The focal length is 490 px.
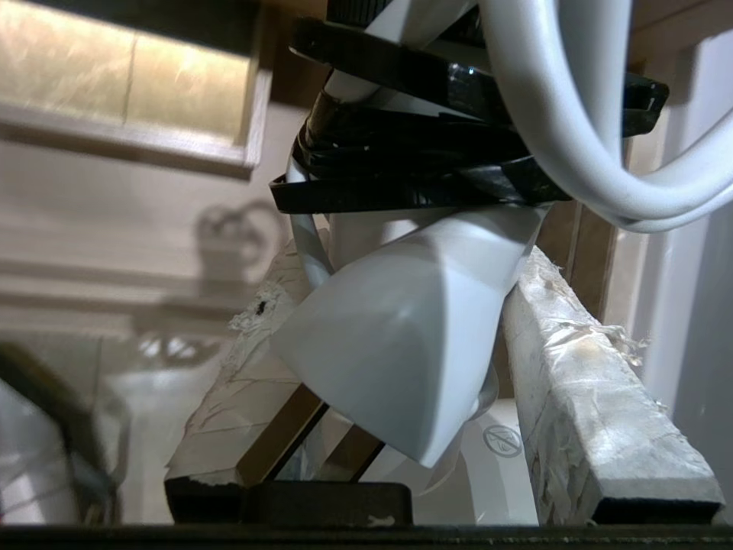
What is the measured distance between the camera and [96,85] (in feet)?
2.84

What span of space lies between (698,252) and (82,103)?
96.0 centimetres

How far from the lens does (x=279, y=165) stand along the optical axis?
28.39 inches

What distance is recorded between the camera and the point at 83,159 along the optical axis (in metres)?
0.64

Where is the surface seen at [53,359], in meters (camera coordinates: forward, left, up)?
(0.884, 0.558, -0.151)

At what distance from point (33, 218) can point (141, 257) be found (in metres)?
0.14

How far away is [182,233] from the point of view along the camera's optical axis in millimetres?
694

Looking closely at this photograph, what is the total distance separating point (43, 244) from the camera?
637 millimetres

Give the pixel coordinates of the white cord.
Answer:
[607, 138]

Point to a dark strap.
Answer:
(432, 153)

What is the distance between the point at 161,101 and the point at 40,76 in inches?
7.52

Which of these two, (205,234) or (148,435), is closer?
(205,234)

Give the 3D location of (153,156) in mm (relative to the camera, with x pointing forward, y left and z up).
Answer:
(667, 285, 158)

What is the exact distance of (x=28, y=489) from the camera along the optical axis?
674mm

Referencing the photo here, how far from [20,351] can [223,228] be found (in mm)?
466

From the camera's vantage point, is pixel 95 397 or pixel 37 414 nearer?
pixel 37 414

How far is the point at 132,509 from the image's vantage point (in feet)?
3.14

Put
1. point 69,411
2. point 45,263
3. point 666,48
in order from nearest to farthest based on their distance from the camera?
point 666,48 < point 45,263 < point 69,411

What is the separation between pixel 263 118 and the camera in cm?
60.3
